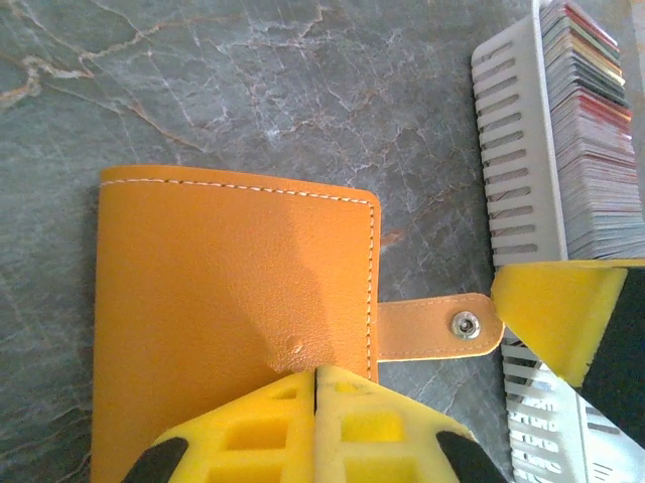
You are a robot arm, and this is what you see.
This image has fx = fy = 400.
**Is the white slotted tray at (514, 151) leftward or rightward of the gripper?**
The white slotted tray at (514, 151) lies to the gripper's right.

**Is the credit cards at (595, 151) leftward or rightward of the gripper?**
The credit cards at (595, 151) lies to the gripper's right.

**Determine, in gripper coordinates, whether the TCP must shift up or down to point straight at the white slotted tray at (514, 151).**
In the gripper's frame, the vertical direction toward the white slotted tray at (514, 151) is up.

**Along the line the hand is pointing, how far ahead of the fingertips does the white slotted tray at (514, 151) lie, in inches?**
The remaining forward travel before the fingers are even with the white slotted tray at (514, 151) is 5.3 in.

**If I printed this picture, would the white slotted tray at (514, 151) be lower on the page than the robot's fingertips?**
No.

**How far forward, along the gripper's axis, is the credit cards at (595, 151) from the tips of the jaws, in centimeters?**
Moving straight along its axis, the tool tip reaches the level of the credit cards at (595, 151) after 12.2 cm.

